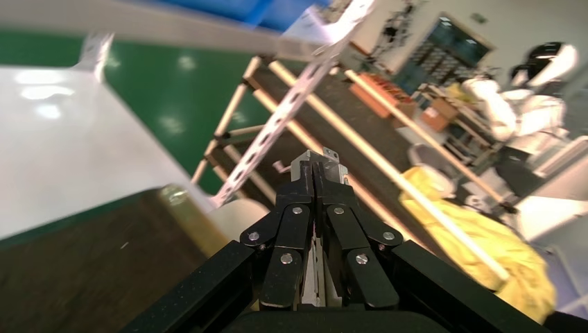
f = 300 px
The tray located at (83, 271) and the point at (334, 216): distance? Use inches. The tray located at (83, 271) and the point at (334, 216) sit about 12.4 inches from each other.
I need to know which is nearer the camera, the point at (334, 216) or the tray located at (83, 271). Measured from the camera, the closer of the point at (334, 216) and the tray located at (83, 271) is the point at (334, 216).
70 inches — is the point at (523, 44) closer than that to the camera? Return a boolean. False
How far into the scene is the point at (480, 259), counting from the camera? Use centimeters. From the lens, the point at (480, 259) is about 83.0 centimeters away.
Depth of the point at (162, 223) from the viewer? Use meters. The range from the camera to the point at (162, 223) is 0.394 meters.
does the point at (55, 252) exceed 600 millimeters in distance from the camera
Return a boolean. False
